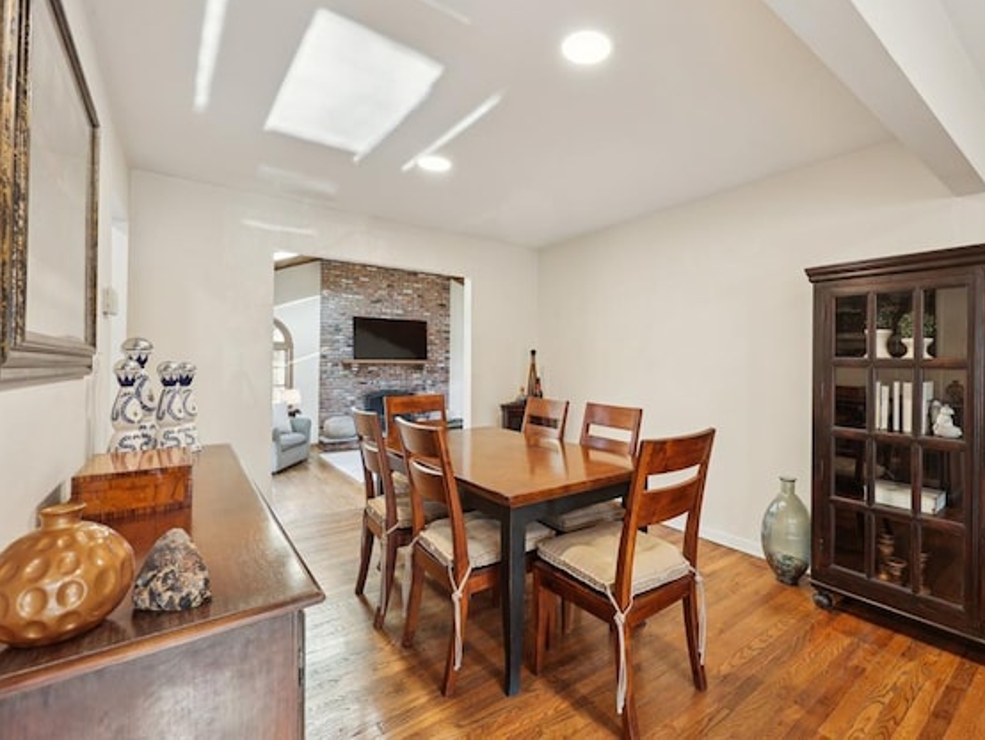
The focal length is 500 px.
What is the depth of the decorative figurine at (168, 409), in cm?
160.5
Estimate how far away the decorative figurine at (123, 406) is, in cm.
148.8
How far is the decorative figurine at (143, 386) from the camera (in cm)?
152.5
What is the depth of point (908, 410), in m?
2.211
